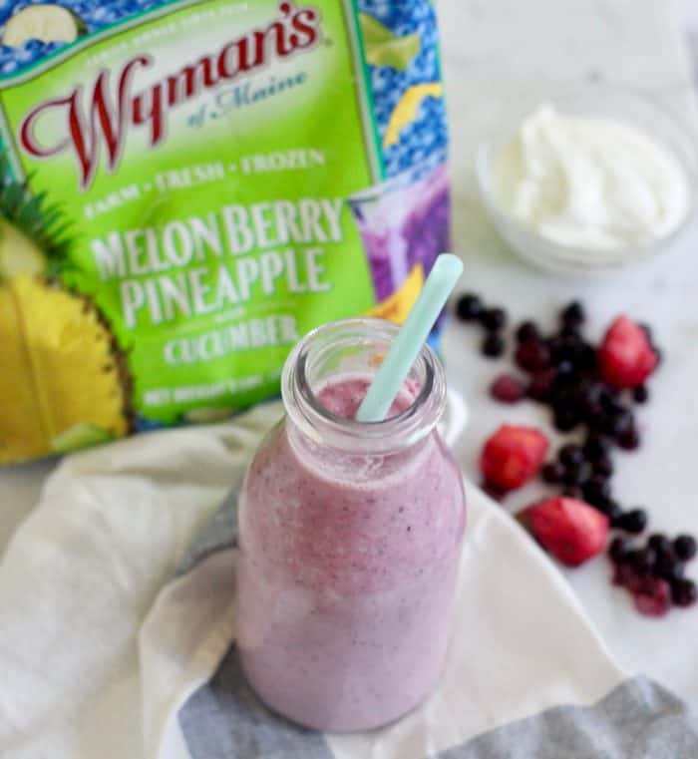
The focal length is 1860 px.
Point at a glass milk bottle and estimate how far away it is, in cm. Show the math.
Position in the image: (349, 538)
Edge pixels: (337, 729), (364, 319)
Size in pixels = √((364 − 337)² + (729 − 319)²) = 411 px
Real size ≈ 12.3 cm
Depth = focal length × real size / size in pixels = 1860 × 12.3 / 411 = 55.7 cm
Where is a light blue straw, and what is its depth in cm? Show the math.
Position in the image: (410, 339)
Edge pixels: (366, 421), (454, 255)
Size in pixels = √((454 − 366)² + (421 − 255)²) = 188 px
Real size ≈ 5.1 cm
Depth = focal length × real size / size in pixels = 1860 × 5.1 / 188 = 50.5 cm
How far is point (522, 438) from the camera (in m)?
0.69
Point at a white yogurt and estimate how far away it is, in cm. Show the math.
Position in the image: (590, 183)
Edge pixels: (497, 161), (688, 204)
Size in pixels = √((688 − 497)² + (204 − 161)²) = 196 px
Real size ≈ 8.1 cm
Depth = focal length × real size / size in pixels = 1860 × 8.1 / 196 = 76.9 cm
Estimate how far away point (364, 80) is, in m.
0.63
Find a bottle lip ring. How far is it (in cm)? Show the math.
Position in the image: (353, 429)
Edge pixels: (283, 369), (441, 413)
Size in pixels = √((441 − 283)² + (413 − 369)²) = 164 px
Real size ≈ 4.6 cm
Depth = focal length × real size / size in pixels = 1860 × 4.6 / 164 = 52.2 cm
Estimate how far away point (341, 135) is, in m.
0.64
